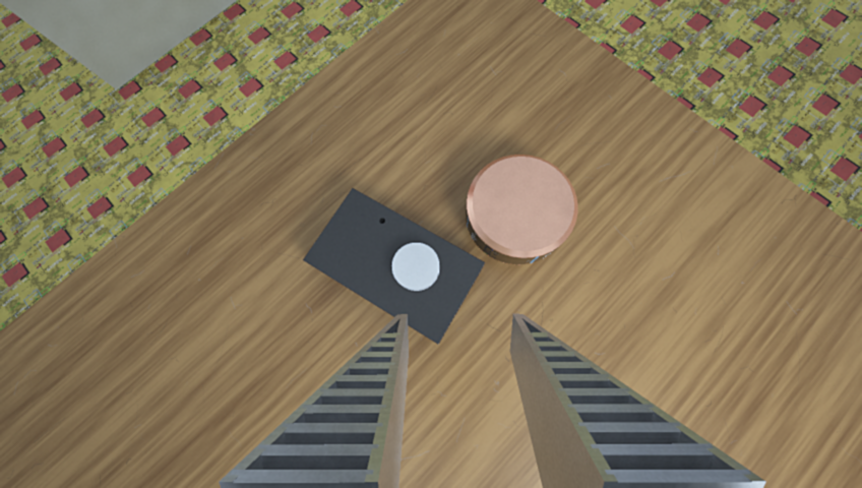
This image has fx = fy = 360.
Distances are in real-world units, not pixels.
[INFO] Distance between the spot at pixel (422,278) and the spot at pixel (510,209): 8.5 centimeters
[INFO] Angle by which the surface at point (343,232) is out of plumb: 90°
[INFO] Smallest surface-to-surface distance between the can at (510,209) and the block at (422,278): 1.1 centimeters
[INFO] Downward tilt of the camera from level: 75°
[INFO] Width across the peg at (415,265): 3.5 centimeters
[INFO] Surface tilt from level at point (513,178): 0°
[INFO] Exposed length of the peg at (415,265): 0.8 centimeters
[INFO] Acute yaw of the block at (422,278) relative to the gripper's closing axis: 31°
